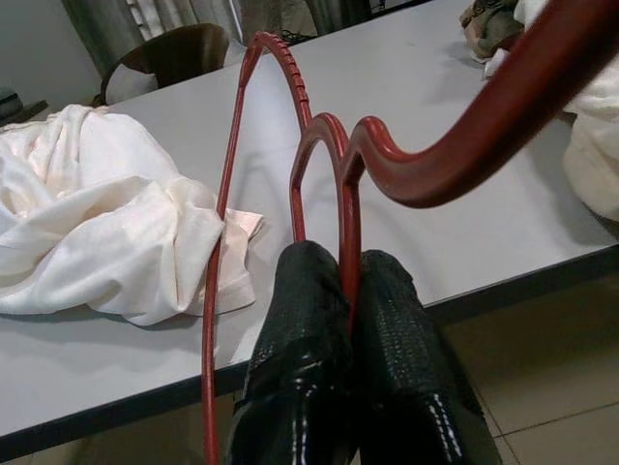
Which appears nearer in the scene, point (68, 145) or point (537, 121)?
point (537, 121)

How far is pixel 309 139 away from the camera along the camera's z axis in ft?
0.461

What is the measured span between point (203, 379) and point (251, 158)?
0.725ft

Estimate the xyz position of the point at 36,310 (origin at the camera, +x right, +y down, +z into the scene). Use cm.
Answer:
(-14.7, 4.5, 20.7)

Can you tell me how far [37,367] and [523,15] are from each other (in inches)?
16.30

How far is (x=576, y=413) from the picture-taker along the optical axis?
79.0 centimetres

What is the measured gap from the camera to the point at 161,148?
374mm

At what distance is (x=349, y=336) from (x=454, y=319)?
132 millimetres

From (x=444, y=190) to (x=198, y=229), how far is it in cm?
15.0

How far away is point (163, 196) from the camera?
22.3 cm

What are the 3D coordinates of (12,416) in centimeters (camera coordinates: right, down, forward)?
(-13.6, 8.6, 17.8)

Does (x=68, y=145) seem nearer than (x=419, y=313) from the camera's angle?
No

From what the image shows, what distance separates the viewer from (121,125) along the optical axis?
40.0 cm

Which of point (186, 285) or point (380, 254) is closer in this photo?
point (380, 254)

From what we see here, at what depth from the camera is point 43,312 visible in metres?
0.208

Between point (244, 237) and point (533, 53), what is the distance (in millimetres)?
178

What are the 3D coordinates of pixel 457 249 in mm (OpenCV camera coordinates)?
(74, 11, 197)

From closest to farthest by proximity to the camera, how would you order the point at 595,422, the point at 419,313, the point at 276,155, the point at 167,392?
the point at 419,313 → the point at 167,392 → the point at 276,155 → the point at 595,422

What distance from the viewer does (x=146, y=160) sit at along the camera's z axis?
1.096 ft

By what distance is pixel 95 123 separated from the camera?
401 millimetres

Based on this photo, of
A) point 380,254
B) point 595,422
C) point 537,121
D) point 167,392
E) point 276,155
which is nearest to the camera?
point 537,121

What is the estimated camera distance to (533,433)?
0.782 m

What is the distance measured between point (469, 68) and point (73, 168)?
39.0 cm
